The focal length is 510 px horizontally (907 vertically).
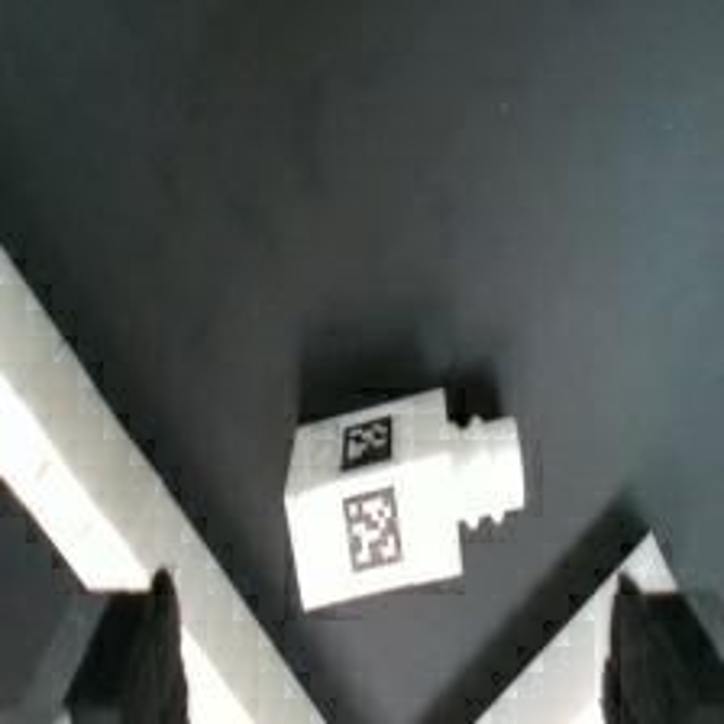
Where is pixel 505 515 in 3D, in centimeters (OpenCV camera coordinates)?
(6.0, 3.9, 22.2)

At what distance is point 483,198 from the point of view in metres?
0.192

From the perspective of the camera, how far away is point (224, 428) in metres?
0.218

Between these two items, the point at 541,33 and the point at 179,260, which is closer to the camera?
the point at 541,33

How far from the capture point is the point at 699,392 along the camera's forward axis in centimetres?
20.5

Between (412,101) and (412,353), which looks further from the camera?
(412,353)

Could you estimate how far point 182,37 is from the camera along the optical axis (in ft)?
0.601

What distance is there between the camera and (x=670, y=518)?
21.9 cm

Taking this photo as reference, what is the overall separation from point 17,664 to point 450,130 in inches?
9.90

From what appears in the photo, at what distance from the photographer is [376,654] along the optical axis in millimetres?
242

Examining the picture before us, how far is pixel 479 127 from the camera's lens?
186 millimetres

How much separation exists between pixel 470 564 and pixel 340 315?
87mm

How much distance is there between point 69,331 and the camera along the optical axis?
21.1cm

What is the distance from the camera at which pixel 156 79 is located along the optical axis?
187mm

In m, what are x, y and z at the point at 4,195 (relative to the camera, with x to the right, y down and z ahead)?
(-0.141, -0.035, 0.199)

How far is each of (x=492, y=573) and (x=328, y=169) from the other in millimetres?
124

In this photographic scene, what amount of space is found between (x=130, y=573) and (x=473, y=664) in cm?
15.2

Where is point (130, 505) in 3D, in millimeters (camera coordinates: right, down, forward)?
(-96, 34, 207)

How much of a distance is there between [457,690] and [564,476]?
0.078m

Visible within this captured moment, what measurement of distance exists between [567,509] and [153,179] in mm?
185
